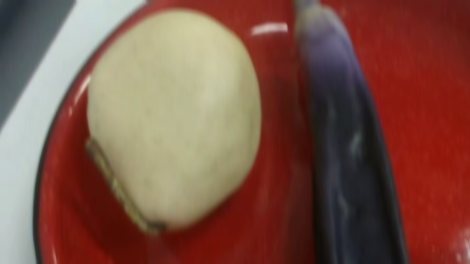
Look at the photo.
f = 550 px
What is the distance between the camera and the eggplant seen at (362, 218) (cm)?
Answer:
21.2
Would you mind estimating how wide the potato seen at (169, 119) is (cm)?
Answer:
7.4
